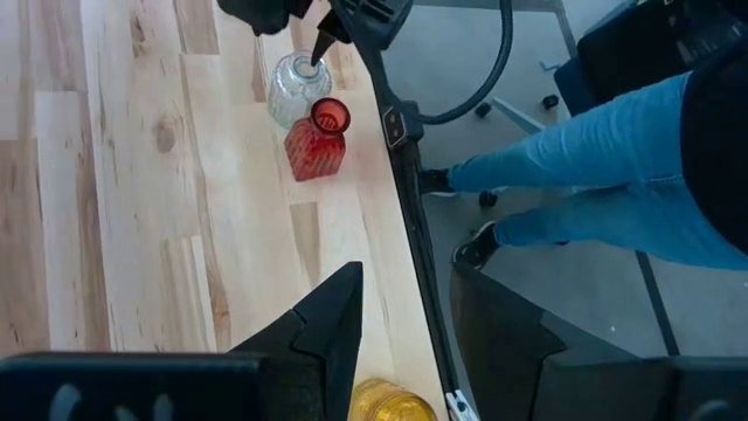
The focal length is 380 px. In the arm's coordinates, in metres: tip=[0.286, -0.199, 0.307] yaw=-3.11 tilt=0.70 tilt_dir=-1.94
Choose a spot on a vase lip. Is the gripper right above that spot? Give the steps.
Vase lip: pixel (329, 107)
Where the gripper would land: (293, 314)
Error right in the image: about 0.009 m
Error up in the image: about 0.180 m
Image right, in the arm's axes = (cos(yaw), sin(yaw)) = (cos(-3.11), sin(-3.11)) = (-1.000, -0.032)
Image up, in the arm's axes = (-sin(yaw), cos(yaw)) = (0.032, -1.000)
Move = error right * image right + error up * image up = 0.009 * (-1.000, -0.032) + 0.180 * (0.032, -1.000) = (-0.003, -0.180) m
Target = tip + move = (0.286, -0.199) + (-0.003, -0.180) = (0.283, -0.379) m
Distance to move = sqrt((-0.003)^2 + (-0.180)^2) = 0.180 m
Lined up (within 0.02 m)? 0.180 >= 0.02, so no
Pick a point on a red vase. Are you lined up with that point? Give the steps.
Red vase: pixel (316, 140)
Where the gripper would land: (293, 314)
Error right in the image: about 0.003 m
Error up in the image: about 0.162 m
Image right, in the arm's axes = (cos(yaw), sin(yaw)) = (cos(-3.11), sin(-3.11)) = (-1.000, -0.032)
Image up, in the arm's axes = (-sin(yaw), cos(yaw)) = (0.032, -1.000)
Move = error right * image right + error up * image up = 0.003 * (-1.000, -0.032) + 0.162 * (0.032, -1.000) = (0.002, -0.162) m
Target = tip + move = (0.286, -0.199) + (0.002, -0.162) = (0.288, -0.361) m
Distance to move = sqrt(0.002^2 + (-0.162)^2) = 0.162 m
Lined up (within 0.02 m)? 0.162 >= 0.02, so no
